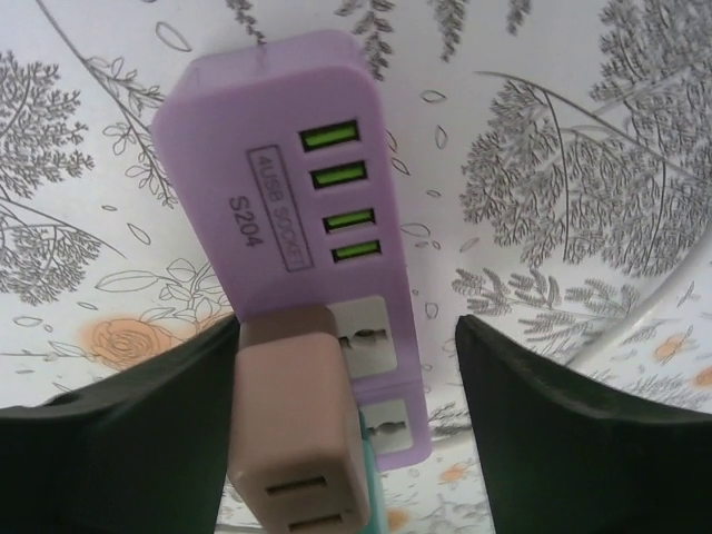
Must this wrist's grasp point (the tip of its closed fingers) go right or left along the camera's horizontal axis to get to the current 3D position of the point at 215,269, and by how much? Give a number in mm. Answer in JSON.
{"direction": "left", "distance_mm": 34}

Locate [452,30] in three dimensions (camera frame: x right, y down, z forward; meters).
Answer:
(0.024, -0.060, 0.111)

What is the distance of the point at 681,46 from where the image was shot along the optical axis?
4.70 inches

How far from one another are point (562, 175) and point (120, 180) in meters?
0.14

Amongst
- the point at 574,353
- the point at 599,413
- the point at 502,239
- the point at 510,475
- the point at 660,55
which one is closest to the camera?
the point at 599,413

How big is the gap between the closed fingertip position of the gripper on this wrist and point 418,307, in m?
0.03

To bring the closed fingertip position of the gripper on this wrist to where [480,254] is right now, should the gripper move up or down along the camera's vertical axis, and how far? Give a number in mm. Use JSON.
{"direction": "up", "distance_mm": 23}

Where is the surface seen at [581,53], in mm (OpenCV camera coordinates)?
(61, -57, 118)

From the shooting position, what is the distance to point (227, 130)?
0.09m

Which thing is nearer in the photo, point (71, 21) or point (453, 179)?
point (71, 21)

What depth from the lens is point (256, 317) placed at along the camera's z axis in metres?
0.12

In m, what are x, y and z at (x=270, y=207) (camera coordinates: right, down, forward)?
(-0.020, -0.013, 0.100)

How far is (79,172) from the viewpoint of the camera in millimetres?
121

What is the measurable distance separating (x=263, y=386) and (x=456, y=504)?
0.764 ft

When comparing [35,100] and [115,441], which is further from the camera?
[35,100]

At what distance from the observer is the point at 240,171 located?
9.4 centimetres

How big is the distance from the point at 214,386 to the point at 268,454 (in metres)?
0.03

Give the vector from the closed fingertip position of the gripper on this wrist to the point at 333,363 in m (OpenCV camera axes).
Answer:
(-0.004, 0.004, -0.044)

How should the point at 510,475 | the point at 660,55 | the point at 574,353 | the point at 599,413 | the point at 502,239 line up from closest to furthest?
the point at 599,413 → the point at 510,475 → the point at 660,55 → the point at 502,239 → the point at 574,353

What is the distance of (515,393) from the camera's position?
9.2 centimetres

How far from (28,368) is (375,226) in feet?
0.49

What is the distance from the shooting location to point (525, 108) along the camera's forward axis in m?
0.12

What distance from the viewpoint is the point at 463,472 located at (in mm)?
253

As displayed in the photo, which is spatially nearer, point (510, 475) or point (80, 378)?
point (510, 475)

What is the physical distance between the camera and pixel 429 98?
12.0 cm

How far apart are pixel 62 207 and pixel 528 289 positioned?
0.16 metres

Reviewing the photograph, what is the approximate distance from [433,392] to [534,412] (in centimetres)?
12.4
